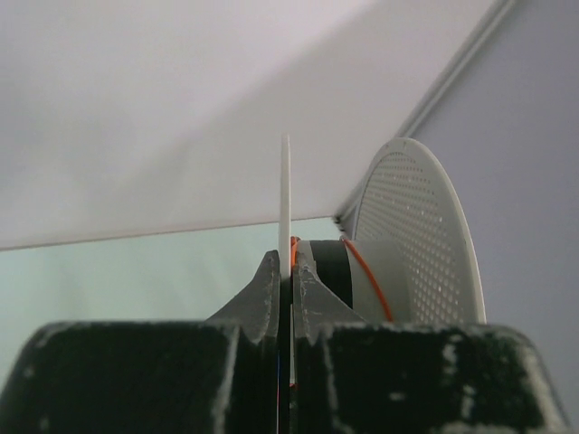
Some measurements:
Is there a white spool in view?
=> Yep.
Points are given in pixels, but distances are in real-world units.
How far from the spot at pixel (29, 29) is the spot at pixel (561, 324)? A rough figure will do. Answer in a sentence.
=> A straight line from the spot at pixel (561, 324) to the spot at pixel (29, 29) would be 959 mm long.
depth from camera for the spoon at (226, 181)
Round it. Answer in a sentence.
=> There isn't a spoon in this view.
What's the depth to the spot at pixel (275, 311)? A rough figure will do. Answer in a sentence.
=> The distance between the lens and the spot at pixel (275, 311) is 88 mm.
